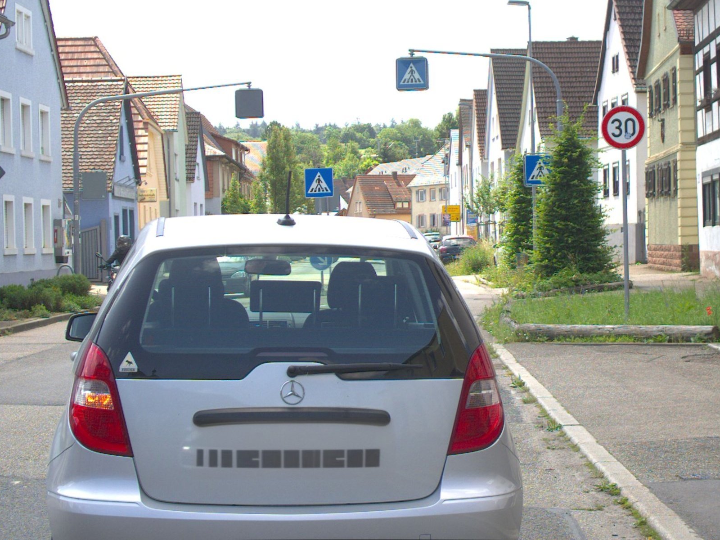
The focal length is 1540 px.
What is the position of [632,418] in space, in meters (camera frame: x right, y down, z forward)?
(2.20, 1.20, 12.49)

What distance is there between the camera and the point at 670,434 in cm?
1141

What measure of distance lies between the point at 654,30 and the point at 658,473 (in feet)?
160

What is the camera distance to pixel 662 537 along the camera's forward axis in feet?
25.9

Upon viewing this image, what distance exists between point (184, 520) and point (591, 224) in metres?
31.1

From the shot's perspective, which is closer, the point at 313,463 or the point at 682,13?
the point at 313,463

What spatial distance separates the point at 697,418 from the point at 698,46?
32.6 metres

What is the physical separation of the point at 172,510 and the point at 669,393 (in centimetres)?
954

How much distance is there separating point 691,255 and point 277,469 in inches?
1581

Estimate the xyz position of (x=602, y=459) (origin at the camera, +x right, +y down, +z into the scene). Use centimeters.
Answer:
(166, 129, 1055)

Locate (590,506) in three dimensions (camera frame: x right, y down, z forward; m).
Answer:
(1.33, 1.36, 8.91)

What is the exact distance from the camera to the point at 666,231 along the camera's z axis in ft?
164

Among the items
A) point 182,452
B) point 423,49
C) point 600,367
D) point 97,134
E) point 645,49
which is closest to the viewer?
point 182,452

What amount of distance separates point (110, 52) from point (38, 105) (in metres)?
20.7

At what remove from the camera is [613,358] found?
1806 cm

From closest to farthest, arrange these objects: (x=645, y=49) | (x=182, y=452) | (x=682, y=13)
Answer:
1. (x=182, y=452)
2. (x=682, y=13)
3. (x=645, y=49)

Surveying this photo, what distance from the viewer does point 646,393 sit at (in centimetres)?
1408

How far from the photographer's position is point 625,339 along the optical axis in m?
19.7

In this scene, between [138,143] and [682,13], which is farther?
[138,143]

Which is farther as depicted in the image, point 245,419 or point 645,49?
point 645,49

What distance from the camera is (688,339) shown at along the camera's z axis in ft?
62.9

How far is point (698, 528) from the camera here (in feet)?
26.0

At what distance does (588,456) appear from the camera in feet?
35.5
